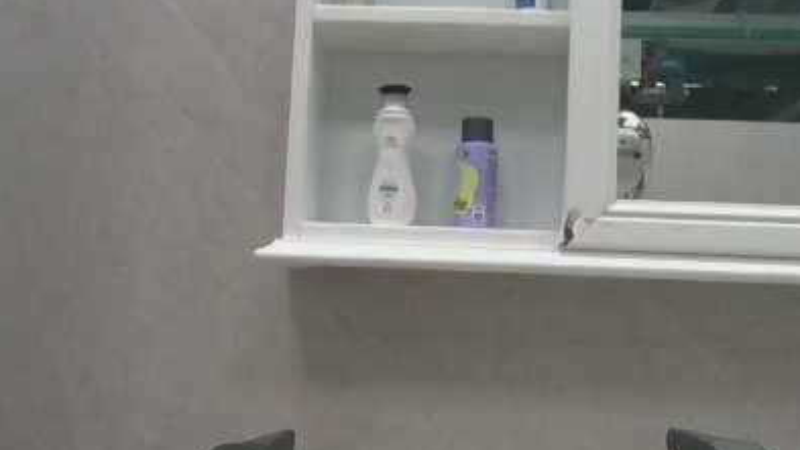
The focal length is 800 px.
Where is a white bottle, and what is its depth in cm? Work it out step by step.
Location: (389, 208)
Opposite edges: (390, 84), (390, 224)
Size in pixels = 224 − 84 = 140 px
Real size ≈ 14.3 cm
Depth = focal length × real size ÷ size in pixels = 800 × 14.3 ÷ 140 = 81.7 cm
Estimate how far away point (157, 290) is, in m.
0.883
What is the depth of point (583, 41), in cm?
76.2
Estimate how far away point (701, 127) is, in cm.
78.8
